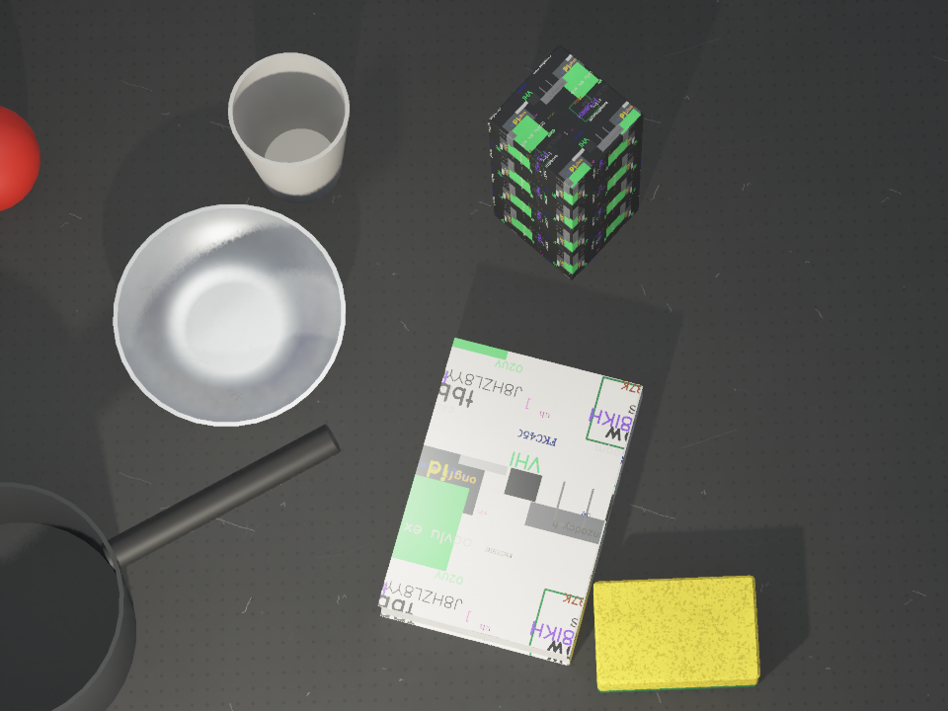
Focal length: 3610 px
[request] Depth reading at pixel (926, 535)?
[reply] The estimated depth of pixel (926, 535) from the camera is 2.51 meters.
[request] Estimate, in the real 3D scene, the distance from pixel (268, 168) to pixel (339, 614).
[reply] The distance of pixel (268, 168) from pixel (339, 614) is about 0.31 meters.
[request] Judge whether the bowl seen at (229, 315) lies more than 5.9 meters away from the camera. Return a boolean.
[reply] false
[request] Give me the range from the camera to the sponge seen at (676, 634).
[reply] From the look of it, the sponge seen at (676, 634) is 2.47 meters from the camera.
[request] How far off is the box seen at (566, 162) from whoever took this picture?
[reply] The box seen at (566, 162) lies at roughly 2.39 meters from the camera.
[request] i need the depth for the cup seen at (291, 124)
[reply] From the look of it, the cup seen at (291, 124) is 2.60 meters from the camera.
[request] What's the depth to pixel (550, 414)?
[reply] In camera coordinates, pixel (550, 414) has a depth of 2.51 meters.
